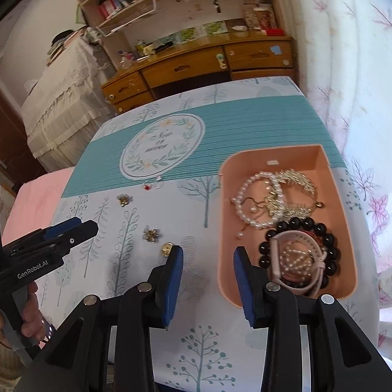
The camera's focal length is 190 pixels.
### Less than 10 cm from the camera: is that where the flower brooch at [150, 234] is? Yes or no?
no

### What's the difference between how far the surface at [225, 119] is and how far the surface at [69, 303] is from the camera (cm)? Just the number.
11.8

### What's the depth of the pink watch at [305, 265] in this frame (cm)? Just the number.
15.9

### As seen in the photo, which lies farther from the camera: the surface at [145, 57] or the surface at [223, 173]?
surface at [145, 57]

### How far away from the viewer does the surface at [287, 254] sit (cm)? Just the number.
17.4

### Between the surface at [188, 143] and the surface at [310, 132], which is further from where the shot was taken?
surface at [188, 143]

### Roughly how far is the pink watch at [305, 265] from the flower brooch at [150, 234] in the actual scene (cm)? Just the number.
20.3

